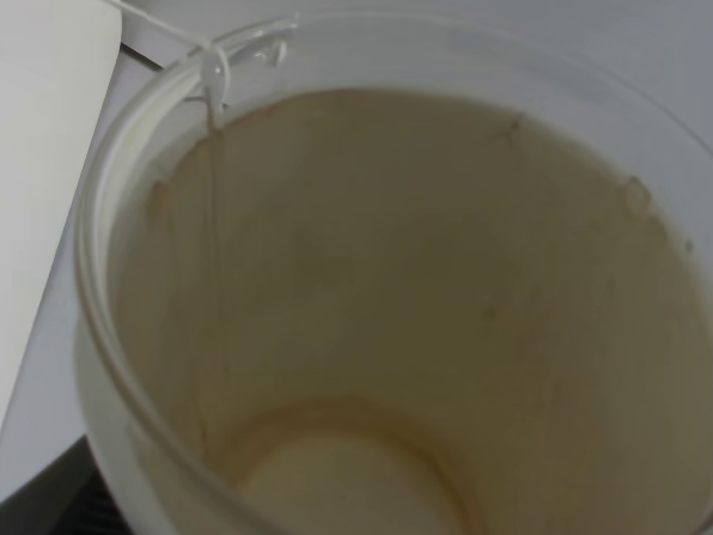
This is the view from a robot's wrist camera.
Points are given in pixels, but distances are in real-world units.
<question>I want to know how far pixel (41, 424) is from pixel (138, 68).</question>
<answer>8.3 in</answer>
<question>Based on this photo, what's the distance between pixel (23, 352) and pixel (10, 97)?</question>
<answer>6.3 in</answer>
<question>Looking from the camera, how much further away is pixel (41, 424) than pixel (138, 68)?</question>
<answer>2.3 in</answer>
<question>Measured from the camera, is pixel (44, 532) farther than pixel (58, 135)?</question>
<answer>Nope</answer>
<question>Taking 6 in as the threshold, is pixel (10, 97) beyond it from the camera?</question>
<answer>Yep</answer>
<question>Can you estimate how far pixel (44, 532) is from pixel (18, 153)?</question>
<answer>10.8 in</answer>
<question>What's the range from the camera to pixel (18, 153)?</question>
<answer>12.4 in</answer>
